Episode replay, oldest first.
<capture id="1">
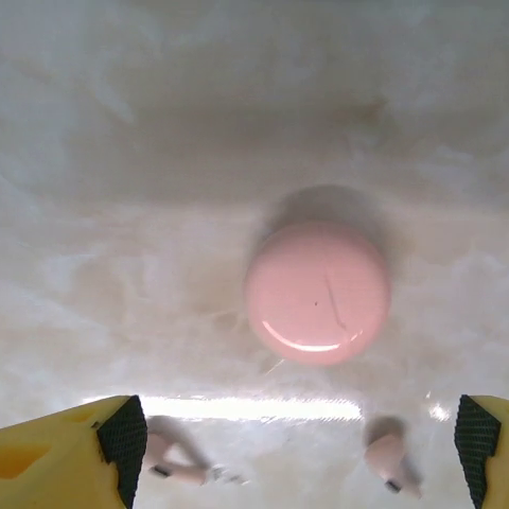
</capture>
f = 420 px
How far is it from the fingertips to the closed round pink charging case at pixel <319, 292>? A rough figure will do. 5 cm
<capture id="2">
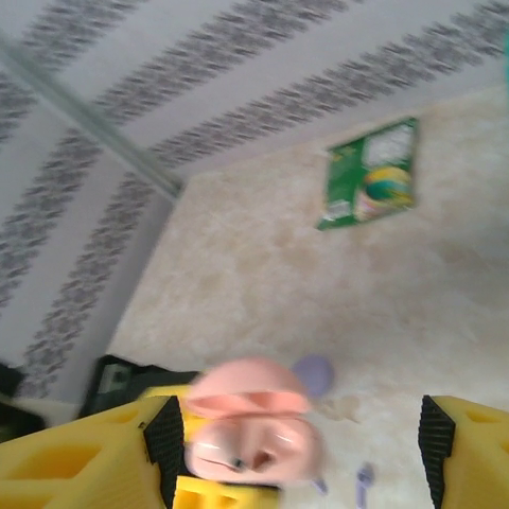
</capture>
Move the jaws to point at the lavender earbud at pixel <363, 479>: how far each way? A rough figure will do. right 6 cm, down 26 cm
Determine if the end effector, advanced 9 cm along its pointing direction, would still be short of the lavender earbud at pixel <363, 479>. yes
